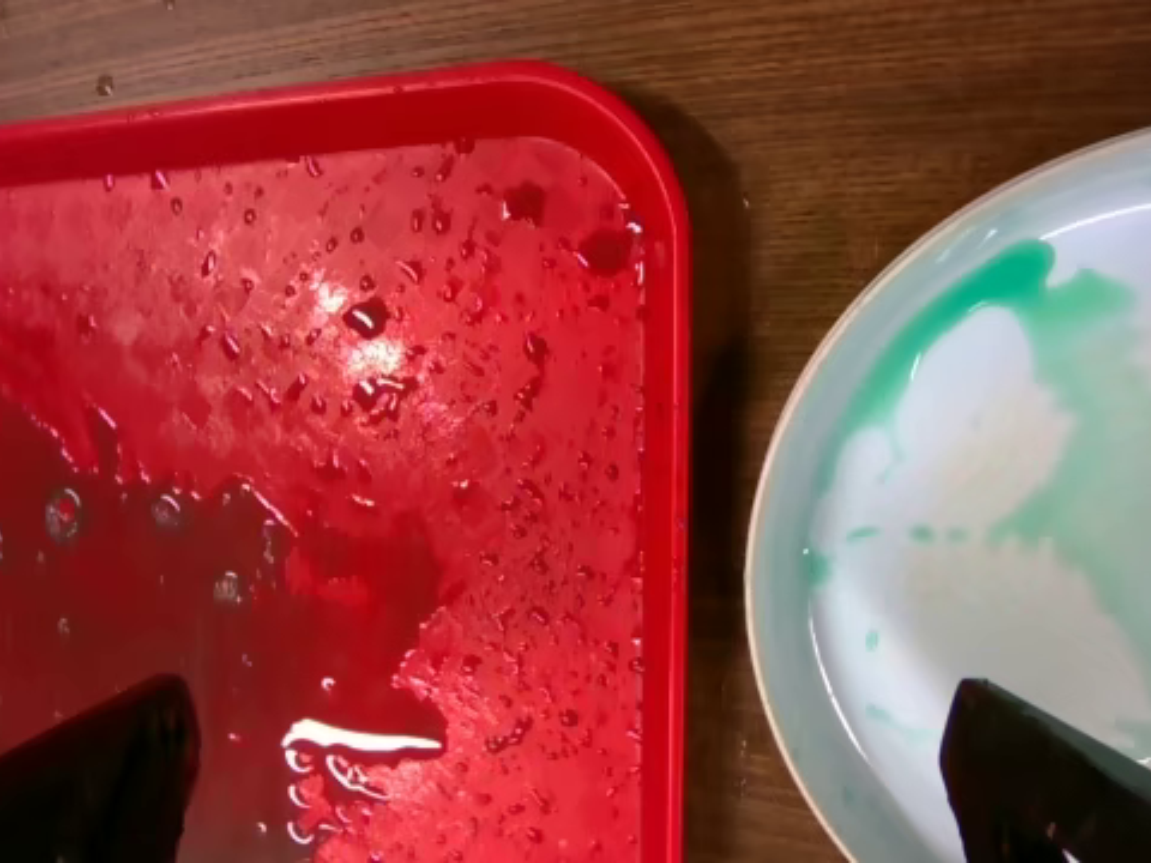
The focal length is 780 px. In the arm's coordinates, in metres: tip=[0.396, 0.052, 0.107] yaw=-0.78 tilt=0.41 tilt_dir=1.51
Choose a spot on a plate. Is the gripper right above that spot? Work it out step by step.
Plate: at (1049, 507)
Spot straight below the gripper: (685, 527)
Offset right in the image ≈ 0.082 m
Offset up in the image ≈ 0.007 m
Image right, in the arm's axes = (cos(yaw), sin(yaw)) = (cos(-0.78), sin(-0.78)) = (0.711, -0.703)
Image up, in the arm's axes = (-sin(yaw), cos(yaw)) = (0.703, 0.711)
Move = offset right × image right + offset up × image up = 0.082 × (0.711, -0.703) + 0.007 × (0.703, 0.711) = (0.063, -0.053) m
New position = tip + move = (0.396, 0.052) + (0.063, -0.053) = (0.459, -0.001) m
Distance to move = √(0.063² + (-0.053)²) = 0.082 m
Lined up (within 0.02 m)? 0.082 ≥ 0.02, so no
